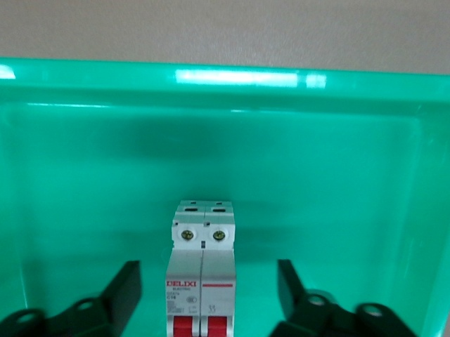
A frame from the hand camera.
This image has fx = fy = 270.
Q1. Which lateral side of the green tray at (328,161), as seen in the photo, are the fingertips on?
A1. Left.

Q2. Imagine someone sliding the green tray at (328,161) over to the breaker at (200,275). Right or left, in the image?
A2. Left.

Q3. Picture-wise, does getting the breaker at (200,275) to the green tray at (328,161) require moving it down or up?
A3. Up.

